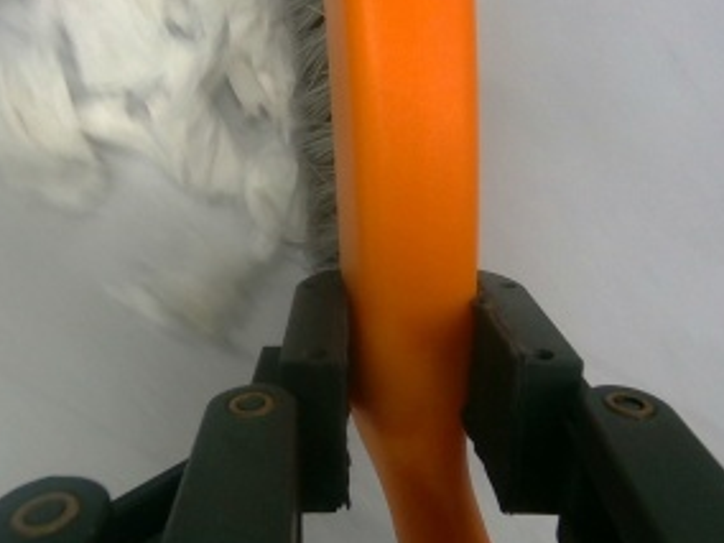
the grey bristles seen at (312, 144) camera range (m)	0.16
the scraps seen at (133, 105) depth from viewpoint (m)	0.16
the surface at (577, 314) observed depth (m)	0.16
